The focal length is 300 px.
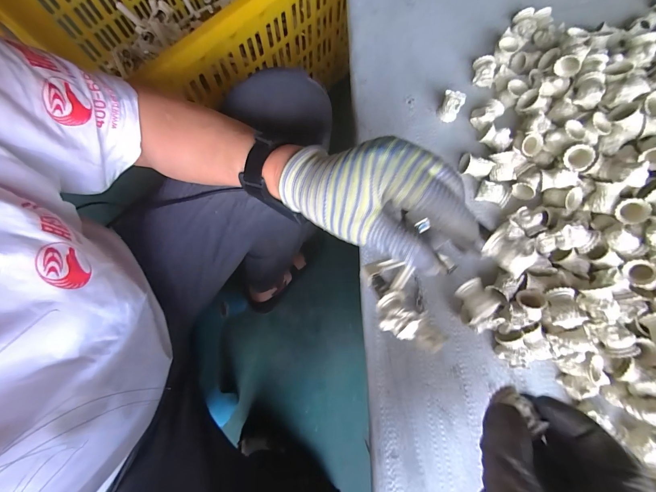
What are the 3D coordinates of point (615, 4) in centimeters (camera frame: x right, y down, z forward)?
(39.7, -33.4, 40.9)

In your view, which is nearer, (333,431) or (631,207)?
(631,207)

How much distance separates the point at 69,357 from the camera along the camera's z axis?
214 mm

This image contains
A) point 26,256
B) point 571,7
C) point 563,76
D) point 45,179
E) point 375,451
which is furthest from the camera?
point 571,7

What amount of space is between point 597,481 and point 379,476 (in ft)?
0.543

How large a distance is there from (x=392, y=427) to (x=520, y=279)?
18.8cm

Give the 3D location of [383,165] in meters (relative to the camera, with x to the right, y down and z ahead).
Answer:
(0.037, -0.054, 0.197)

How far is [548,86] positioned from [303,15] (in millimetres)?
482

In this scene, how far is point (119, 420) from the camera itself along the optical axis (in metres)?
0.244

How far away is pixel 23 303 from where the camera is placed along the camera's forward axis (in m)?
0.186

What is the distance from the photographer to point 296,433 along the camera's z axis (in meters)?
0.650

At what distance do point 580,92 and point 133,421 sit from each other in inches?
21.42

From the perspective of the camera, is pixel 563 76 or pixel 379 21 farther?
pixel 379 21

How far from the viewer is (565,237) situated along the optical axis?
0.283 m

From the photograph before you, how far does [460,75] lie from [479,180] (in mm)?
149

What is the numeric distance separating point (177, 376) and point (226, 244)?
0.197 m

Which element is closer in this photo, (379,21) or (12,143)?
(12,143)

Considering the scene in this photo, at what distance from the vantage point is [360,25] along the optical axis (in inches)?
16.35

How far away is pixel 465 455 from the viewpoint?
10.48 inches

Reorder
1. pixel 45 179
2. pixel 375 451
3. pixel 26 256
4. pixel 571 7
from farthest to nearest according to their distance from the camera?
1. pixel 571 7
2. pixel 375 451
3. pixel 45 179
4. pixel 26 256

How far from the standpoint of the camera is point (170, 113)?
0.296m

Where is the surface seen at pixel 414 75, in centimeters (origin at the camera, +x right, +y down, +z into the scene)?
(11.2, -22.1, 38.3)

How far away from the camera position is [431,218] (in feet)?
0.663
